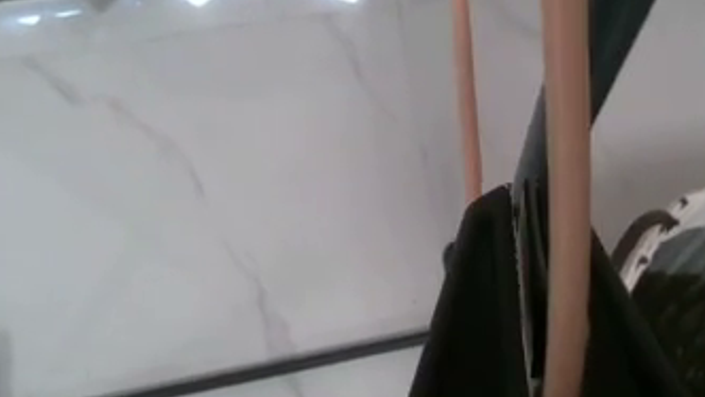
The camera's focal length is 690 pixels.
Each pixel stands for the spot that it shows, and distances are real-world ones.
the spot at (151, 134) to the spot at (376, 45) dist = 39.3 centimetres.
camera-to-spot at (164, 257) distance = 110.5 centimetres.
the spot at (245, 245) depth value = 109.6 centimetres.
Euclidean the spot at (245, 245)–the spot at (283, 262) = 6.6 centimetres.
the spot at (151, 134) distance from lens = 117.4 centimetres.
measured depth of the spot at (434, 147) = 111.2 centimetres.
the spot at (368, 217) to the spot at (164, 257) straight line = 31.5 centimetres.
